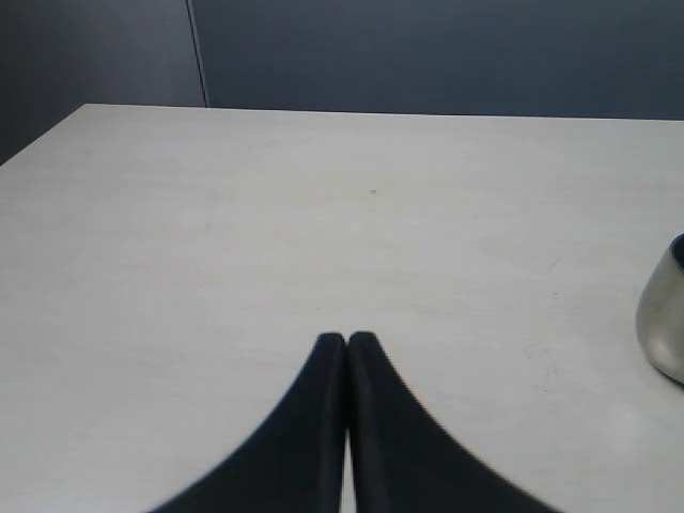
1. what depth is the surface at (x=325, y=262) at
roughly 44.5 centimetres
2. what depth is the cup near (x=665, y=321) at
roughly 33.0 centimetres
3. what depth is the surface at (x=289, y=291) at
roughly 41.5 centimetres
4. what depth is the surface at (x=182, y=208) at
roughly 51.8 centimetres
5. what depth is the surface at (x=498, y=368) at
roughly 34.9 centimetres
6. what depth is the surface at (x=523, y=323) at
roughly 38.4 centimetres
